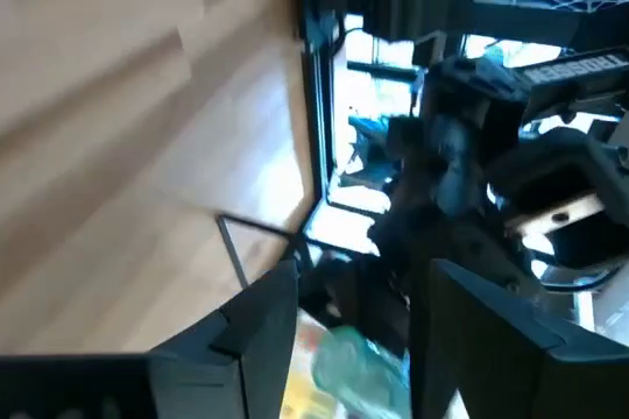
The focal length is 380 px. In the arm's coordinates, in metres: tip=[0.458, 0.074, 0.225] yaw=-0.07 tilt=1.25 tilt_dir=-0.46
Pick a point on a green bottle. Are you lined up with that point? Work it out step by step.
Green bottle: at (355, 359)
Spot straight below the gripper: left of the image
Error right in the image ≈ 0.030 m
Error up in the image ≈ -0.112 m
Image right, in the arm's axes = (cos(yaw), sin(yaw)) = (cos(-0.07), sin(-0.07)) = (0.998, -0.070)
Image up, in the arm's axes = (-sin(yaw), cos(yaw)) = (0.070, 0.998)
Move = error right × image right + error up × image up = 0.030 × (0.998, -0.070) + (-0.112) × (0.070, 0.998) = (0.022, -0.114) m
Goal = tip + move = (0.458, 0.074) + (0.022, -0.114) = (0.480, -0.040) m
Distance to move = √(0.022² + (-0.114)²) = 0.116 m
Lined up (within 0.02 m)? 0.116 ≥ 0.02, so no
